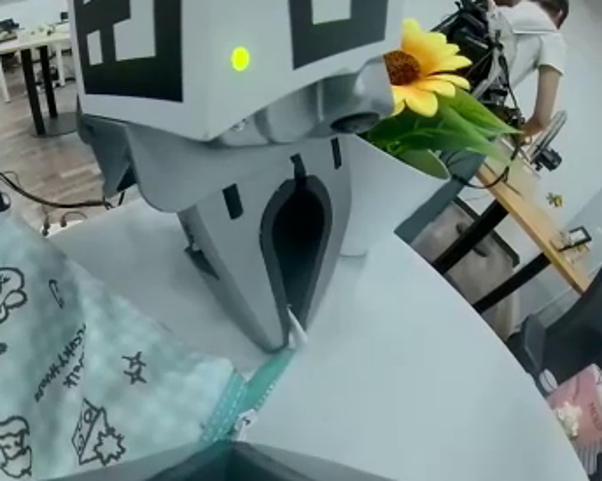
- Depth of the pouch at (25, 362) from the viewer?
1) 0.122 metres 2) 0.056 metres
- 2)
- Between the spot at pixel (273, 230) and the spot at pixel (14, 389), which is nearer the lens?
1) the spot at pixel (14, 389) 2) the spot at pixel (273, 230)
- 1)
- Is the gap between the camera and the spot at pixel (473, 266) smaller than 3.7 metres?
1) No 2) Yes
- 2)
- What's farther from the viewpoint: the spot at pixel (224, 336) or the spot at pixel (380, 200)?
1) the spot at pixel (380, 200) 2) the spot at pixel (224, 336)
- 1)
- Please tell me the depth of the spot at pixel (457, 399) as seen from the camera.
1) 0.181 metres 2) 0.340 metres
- 1)
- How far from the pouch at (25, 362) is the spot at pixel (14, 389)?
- 0.011 metres
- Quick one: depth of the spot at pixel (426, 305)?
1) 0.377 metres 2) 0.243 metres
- 2)
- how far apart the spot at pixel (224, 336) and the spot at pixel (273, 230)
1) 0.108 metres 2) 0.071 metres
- 2)
